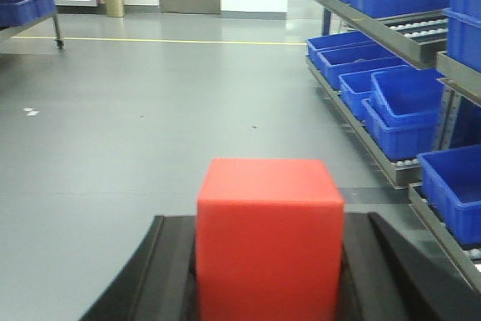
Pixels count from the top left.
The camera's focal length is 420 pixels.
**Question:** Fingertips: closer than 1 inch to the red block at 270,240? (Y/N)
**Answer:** Y.

